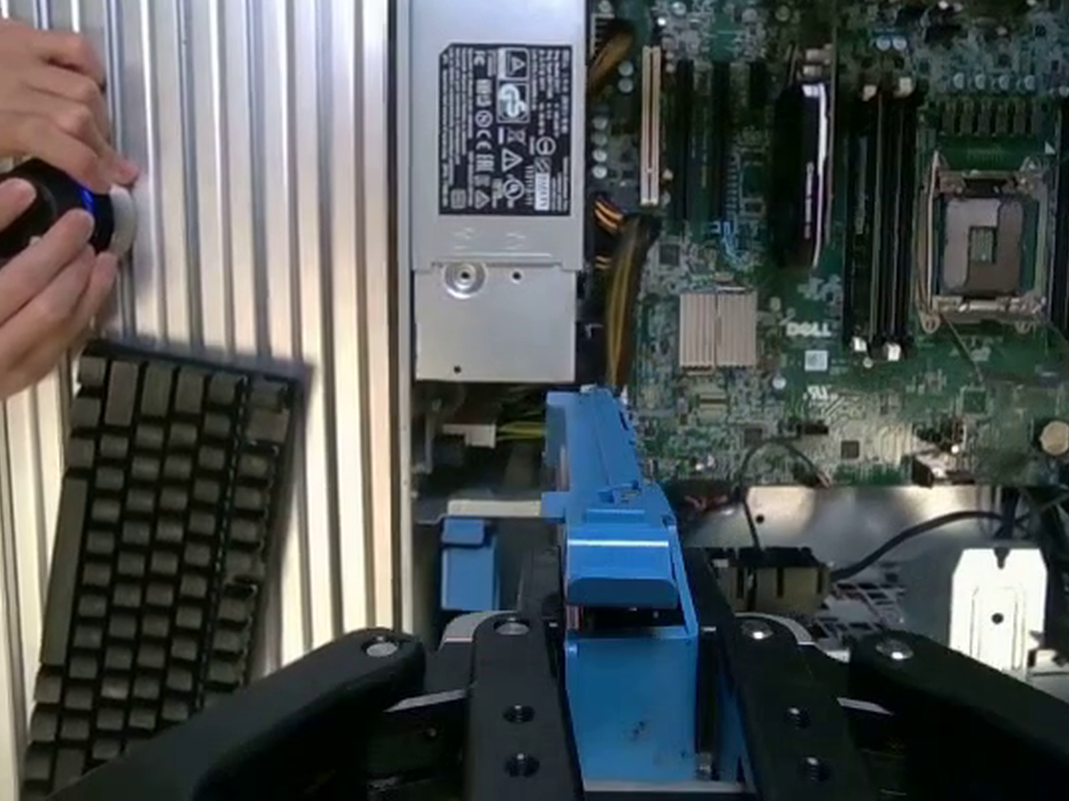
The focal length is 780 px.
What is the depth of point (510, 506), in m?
0.320
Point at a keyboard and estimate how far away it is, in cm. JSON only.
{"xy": [181, 443], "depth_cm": 44.2}
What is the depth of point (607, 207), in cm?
41.6
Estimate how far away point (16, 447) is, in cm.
48.0
